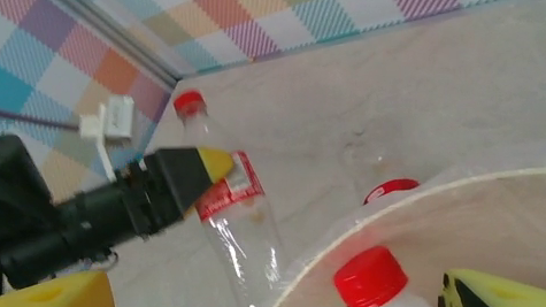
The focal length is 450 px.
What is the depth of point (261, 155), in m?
0.747
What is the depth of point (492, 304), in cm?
7.3
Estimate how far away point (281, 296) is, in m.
0.214
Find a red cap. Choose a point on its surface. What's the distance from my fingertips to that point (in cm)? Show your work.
Where the fingertips would meet: pixel (274, 293), depth ≈ 9.3 cm
Red cap: pixel (370, 279), depth ≈ 19.6 cm
Ahead = object depth − fingertip depth = 19.6 − 9.3 = 10.3 cm
Right of the fingertips ≈ 4.4 cm
Down from the fingertips ≈ 3.3 cm
Total distance = √(ahead² + right² + down²) = √(10.3² + 4.4² + 3.3²) = 11.7 cm
